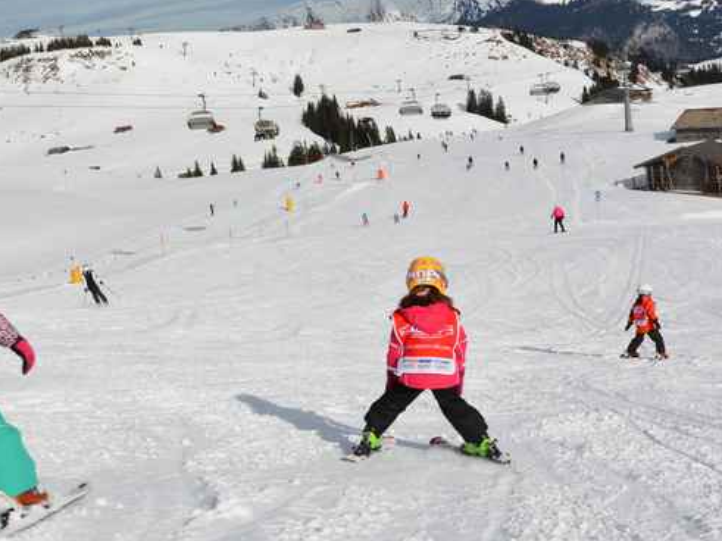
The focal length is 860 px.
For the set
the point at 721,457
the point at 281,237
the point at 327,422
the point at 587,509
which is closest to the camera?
the point at 587,509

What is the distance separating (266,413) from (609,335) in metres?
11.4

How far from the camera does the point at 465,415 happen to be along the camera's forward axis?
6023 millimetres

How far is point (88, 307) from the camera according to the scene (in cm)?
2398

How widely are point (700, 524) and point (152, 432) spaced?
4266mm

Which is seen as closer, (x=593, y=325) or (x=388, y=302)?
(x=593, y=325)

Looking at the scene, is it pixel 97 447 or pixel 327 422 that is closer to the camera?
pixel 97 447

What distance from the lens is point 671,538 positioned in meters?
4.25

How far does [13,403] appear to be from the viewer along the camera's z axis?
810 cm

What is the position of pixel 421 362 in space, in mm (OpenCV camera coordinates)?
(415, 635, 6024)

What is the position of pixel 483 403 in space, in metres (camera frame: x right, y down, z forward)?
(1.24, 1.35, 8.88)

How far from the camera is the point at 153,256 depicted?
42252 millimetres

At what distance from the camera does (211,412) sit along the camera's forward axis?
795 centimetres

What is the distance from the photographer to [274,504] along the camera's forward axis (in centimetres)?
492

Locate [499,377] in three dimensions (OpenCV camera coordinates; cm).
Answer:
(174, 134, 1105)

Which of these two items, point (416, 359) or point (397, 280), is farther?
point (397, 280)

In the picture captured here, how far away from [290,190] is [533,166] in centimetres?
1813

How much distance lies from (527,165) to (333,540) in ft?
202

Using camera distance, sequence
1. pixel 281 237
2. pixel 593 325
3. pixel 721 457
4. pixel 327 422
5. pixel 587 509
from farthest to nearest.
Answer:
pixel 281 237, pixel 593 325, pixel 327 422, pixel 721 457, pixel 587 509

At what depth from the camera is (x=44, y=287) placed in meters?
32.5

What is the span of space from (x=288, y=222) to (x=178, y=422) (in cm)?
4377

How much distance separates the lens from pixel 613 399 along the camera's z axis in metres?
8.90

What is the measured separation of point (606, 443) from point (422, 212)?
44.2 m
